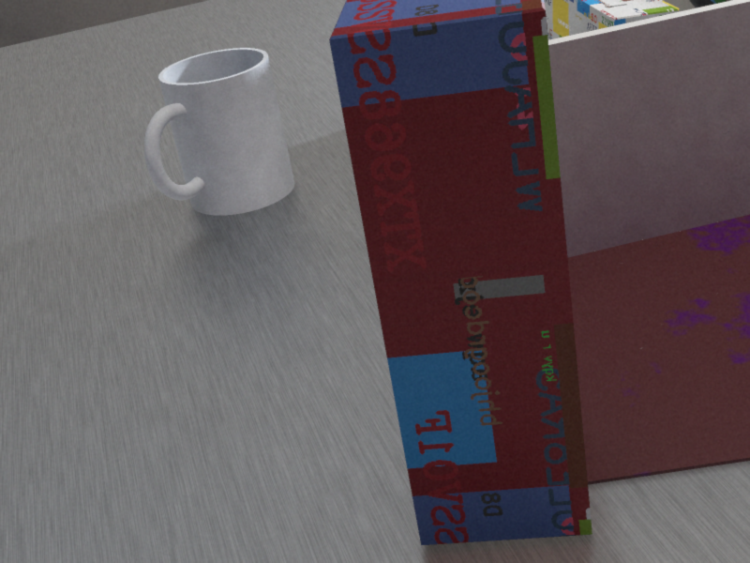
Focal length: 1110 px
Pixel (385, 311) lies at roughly 14.8 inches from the camera.
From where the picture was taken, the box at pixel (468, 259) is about 14.3 inches away.
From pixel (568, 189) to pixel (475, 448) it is 9.1 inches.
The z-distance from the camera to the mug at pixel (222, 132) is 28.2 inches.
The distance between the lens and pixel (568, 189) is 23.3 inches.
